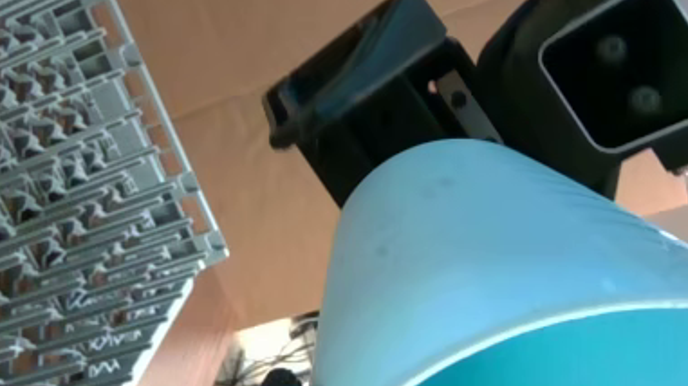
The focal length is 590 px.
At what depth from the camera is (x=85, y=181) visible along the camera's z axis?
2.267 feet

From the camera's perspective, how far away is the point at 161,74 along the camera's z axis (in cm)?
91.0

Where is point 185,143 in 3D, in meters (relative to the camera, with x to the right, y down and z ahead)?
(-0.261, -0.082, 0.946)

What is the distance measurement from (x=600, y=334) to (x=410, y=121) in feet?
0.363

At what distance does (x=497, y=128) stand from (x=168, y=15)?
0.786 meters

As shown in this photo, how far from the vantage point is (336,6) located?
86.7 centimetres

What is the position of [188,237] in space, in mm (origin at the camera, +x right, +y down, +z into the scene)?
(-220, 62, 814)

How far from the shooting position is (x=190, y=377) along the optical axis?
83.1 centimetres

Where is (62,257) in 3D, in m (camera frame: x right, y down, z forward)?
(-0.304, 0.069, 0.611)

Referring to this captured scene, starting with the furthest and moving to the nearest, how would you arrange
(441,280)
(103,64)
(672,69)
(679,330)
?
(103,64), (672,69), (679,330), (441,280)

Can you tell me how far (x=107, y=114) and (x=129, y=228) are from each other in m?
0.159

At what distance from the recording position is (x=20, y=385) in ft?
1.625

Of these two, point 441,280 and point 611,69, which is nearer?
point 441,280

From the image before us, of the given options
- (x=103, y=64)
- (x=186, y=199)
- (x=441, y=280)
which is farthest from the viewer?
(x=186, y=199)

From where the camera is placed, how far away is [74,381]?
56.1 cm

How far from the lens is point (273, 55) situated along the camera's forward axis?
35.22 inches

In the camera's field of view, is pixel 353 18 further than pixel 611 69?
Yes

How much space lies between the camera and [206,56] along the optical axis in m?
0.901

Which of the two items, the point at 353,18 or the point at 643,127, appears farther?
the point at 353,18

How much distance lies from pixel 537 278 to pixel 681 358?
0.186 ft

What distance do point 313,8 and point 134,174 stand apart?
0.357 metres

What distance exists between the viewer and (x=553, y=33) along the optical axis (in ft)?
0.629

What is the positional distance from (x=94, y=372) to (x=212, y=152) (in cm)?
44.1
